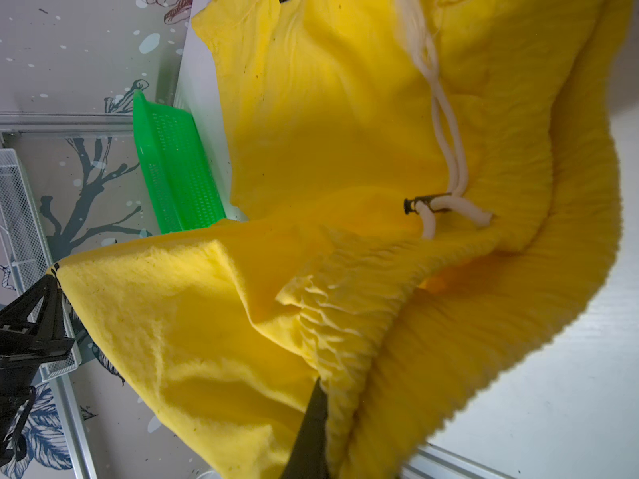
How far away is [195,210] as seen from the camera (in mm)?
580

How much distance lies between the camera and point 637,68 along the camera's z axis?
11.9 centimetres

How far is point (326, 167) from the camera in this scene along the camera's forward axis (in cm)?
29.0

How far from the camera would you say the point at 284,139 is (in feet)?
1.146

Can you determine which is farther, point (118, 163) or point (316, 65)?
point (118, 163)

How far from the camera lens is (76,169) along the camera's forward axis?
743 millimetres

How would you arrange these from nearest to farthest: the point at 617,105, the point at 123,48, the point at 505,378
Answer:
the point at 617,105
the point at 505,378
the point at 123,48

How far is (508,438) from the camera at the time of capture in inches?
8.68

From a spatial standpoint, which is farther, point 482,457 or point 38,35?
point 38,35

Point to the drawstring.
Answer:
[452, 137]

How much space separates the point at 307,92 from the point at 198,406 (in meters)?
0.281

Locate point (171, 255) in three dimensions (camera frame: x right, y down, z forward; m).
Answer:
(-0.098, 0.010, 0.188)

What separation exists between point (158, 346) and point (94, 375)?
68.4 cm

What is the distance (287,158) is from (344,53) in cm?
14.2

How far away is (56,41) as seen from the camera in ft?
1.811

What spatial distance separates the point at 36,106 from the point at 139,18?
0.352m

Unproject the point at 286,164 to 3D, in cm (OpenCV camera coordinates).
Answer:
(-4.2, -9.3, 35.7)

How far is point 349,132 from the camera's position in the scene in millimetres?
256
